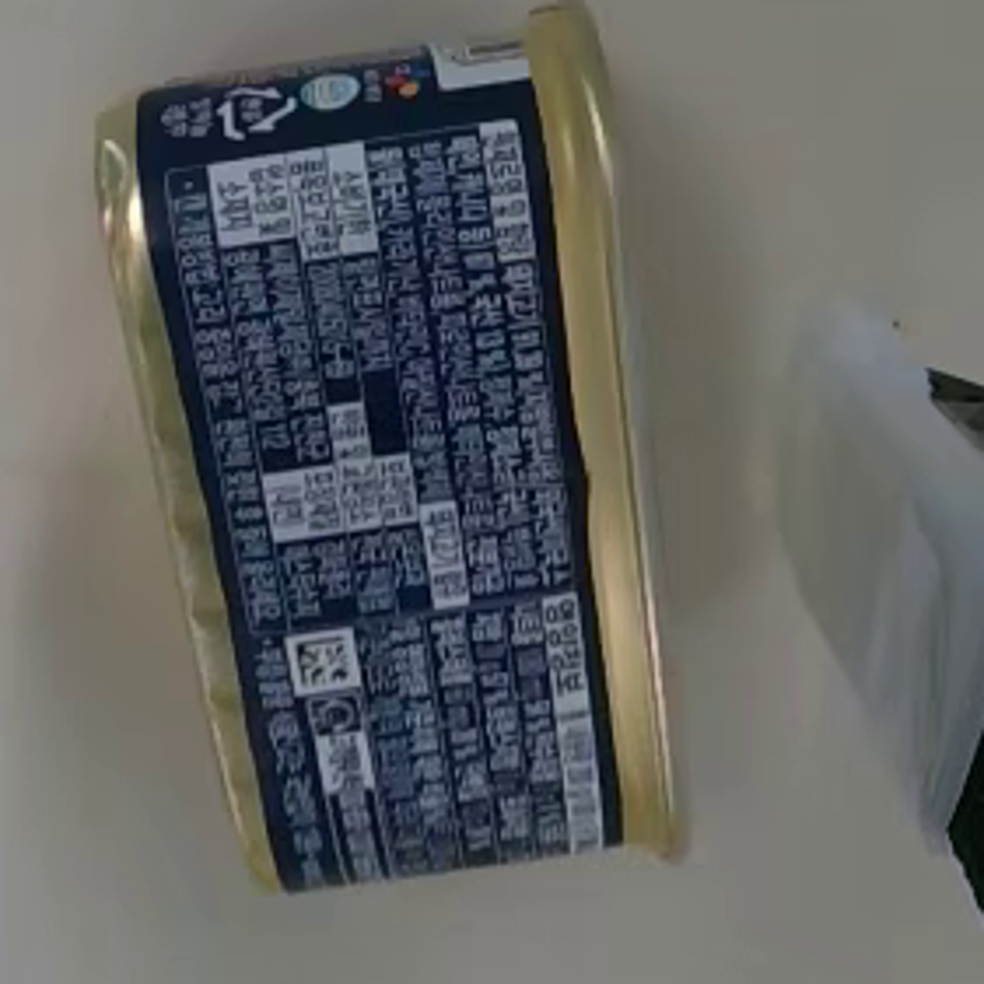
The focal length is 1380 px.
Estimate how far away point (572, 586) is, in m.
0.144
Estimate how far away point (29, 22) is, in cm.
17.1
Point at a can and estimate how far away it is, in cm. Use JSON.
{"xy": [362, 246], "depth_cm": 13.4}
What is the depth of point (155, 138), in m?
0.132
